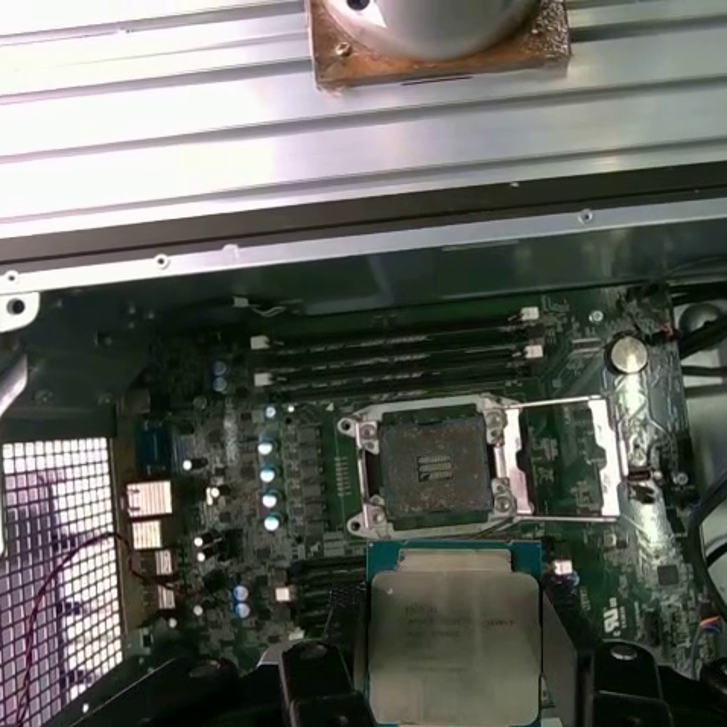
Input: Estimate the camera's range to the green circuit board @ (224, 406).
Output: 340 millimeters.
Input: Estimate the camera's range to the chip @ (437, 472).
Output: 333 millimeters.
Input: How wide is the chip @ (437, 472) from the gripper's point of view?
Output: 59 millimeters.
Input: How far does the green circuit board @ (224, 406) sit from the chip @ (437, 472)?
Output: 125 millimeters.
